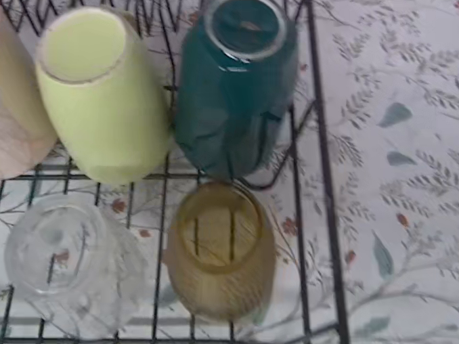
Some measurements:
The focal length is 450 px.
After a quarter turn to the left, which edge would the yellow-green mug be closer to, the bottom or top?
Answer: Bottom.
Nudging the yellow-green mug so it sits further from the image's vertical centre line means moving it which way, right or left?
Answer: Left.
